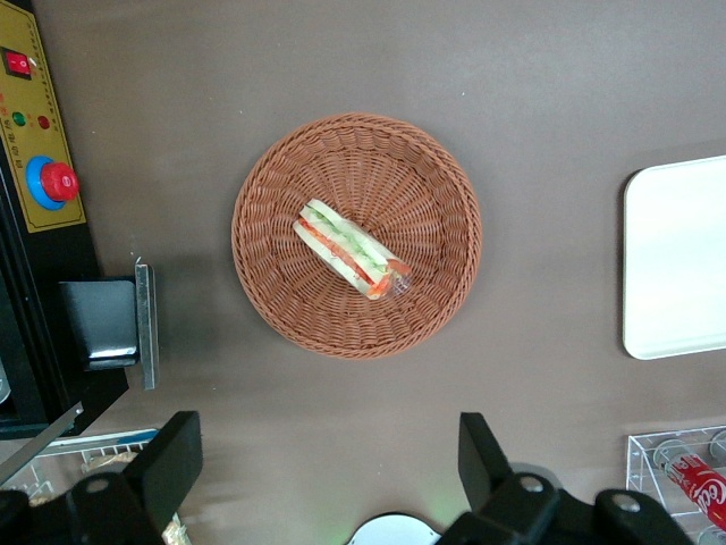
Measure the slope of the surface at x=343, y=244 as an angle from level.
around 47°

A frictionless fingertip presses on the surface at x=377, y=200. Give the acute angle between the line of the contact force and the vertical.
around 2°

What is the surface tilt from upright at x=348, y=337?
around 36°

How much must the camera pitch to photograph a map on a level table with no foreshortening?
around 16°

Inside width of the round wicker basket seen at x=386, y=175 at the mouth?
around 27.3 cm

